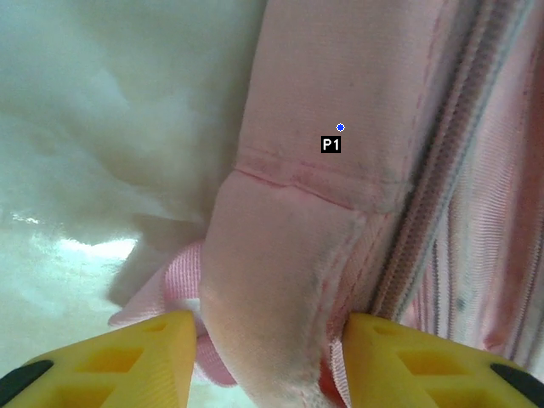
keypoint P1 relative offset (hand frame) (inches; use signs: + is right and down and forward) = (0.6, -2.1, 0.4)
